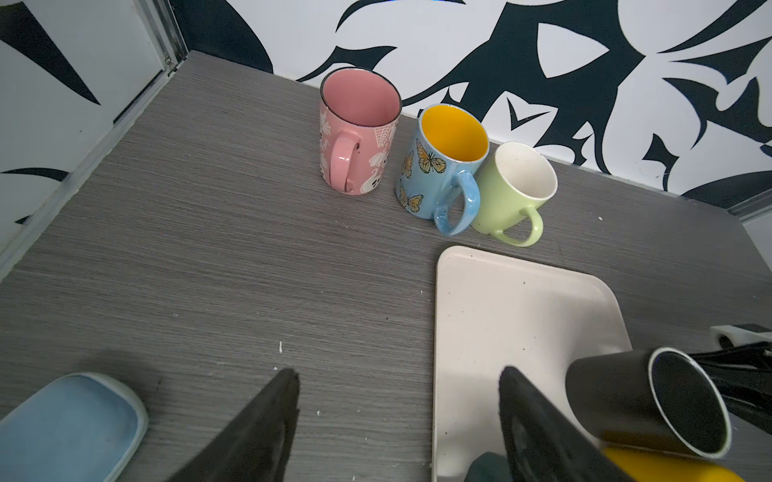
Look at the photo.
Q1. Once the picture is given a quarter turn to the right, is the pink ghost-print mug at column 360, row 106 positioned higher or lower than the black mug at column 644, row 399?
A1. Higher.

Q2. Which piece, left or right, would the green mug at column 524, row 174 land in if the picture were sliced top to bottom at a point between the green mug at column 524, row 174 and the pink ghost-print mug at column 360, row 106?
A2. Right.

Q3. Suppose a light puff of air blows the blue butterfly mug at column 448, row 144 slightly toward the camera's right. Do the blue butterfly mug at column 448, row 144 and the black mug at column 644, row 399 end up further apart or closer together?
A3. Closer together.

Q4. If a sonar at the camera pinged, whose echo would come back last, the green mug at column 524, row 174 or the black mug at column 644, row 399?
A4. The green mug.

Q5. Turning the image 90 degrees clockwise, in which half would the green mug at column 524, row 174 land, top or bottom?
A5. Bottom.

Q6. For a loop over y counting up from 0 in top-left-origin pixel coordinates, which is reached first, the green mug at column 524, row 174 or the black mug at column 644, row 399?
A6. The green mug.

